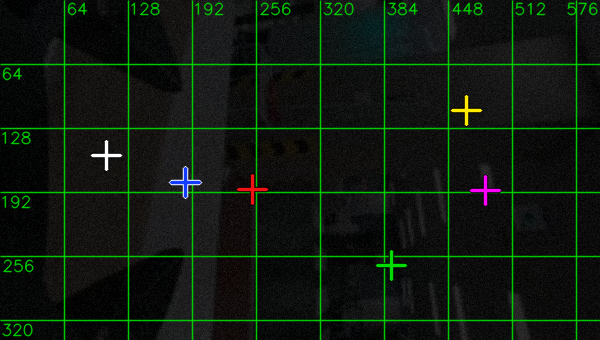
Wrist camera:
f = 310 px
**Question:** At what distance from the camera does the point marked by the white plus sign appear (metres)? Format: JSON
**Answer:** {"answer_m": 0.35}

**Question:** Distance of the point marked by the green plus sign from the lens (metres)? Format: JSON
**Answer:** {"answer_m": 12.85}

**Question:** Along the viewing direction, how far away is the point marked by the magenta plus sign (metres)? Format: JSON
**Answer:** {"answer_m": 3.86}

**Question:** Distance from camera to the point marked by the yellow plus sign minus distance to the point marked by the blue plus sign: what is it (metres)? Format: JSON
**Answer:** {"answer_m": 1.61}

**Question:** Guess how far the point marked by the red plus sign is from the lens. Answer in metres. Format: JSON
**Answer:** {"answer_m": 3.24}

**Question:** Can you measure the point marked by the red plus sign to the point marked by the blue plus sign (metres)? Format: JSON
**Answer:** {"answer_m": 2.74}

